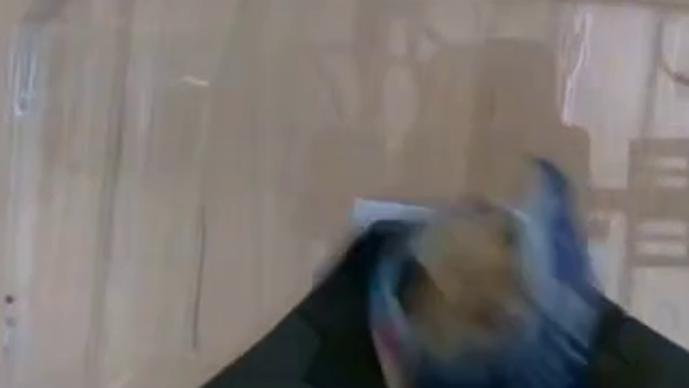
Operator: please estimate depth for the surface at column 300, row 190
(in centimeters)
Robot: Around 19 centimeters
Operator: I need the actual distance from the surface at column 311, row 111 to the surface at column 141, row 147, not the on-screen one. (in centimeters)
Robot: Around 5 centimeters
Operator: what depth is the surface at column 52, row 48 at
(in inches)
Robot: Around 8 inches
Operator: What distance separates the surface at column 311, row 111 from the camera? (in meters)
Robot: Around 0.18 meters
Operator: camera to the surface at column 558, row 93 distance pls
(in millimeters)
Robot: Around 169 millimeters
